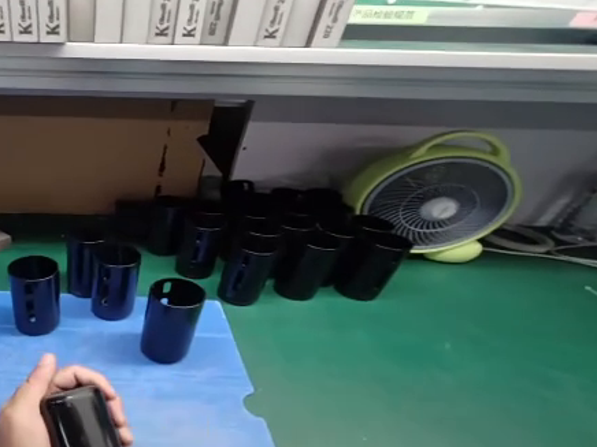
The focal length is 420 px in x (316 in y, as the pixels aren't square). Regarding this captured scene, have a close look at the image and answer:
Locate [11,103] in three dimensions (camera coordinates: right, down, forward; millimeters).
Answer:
(-417, -257, 557)

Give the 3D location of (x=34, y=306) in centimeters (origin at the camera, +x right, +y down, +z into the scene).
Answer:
(-26.0, 12.1, 39.1)

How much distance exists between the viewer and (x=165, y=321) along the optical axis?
1.376 ft

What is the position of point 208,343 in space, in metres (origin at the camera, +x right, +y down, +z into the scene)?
(-0.095, 0.185, 0.502)

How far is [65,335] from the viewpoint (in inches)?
17.12

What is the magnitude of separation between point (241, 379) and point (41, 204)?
49.6cm

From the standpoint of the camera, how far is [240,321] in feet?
1.857

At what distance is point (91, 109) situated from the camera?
62.0cm

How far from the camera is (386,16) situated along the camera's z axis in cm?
63.7

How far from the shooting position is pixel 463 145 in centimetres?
75.3

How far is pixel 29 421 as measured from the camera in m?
0.260

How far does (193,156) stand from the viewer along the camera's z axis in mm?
743

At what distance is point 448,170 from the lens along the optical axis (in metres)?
0.767
